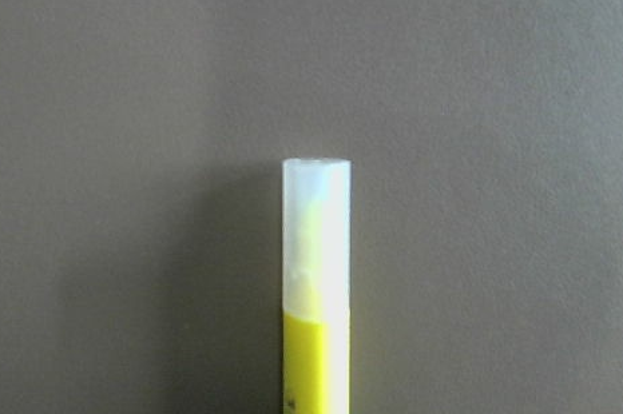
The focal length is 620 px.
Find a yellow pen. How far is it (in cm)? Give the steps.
Location: (316, 323)
Opposite edges: (282, 308), (349, 307)
Size in the image = √((349 - 282)² + (308 - 307)²) = 67 px
Actual size ≈ 1.4 cm
Depth = focal length × actual size / size in the image = 620 × 1.4 / 67 = 13.0 cm
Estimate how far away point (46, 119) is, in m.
0.148
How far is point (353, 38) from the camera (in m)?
0.153
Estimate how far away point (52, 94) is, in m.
0.148
